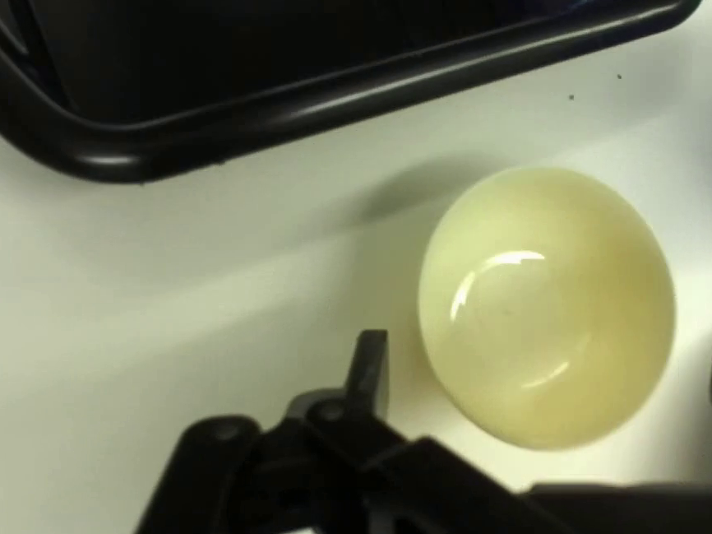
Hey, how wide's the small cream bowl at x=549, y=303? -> Maybe 8.0 centimeters.
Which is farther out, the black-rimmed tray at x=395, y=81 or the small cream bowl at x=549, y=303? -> I'd go with the small cream bowl.
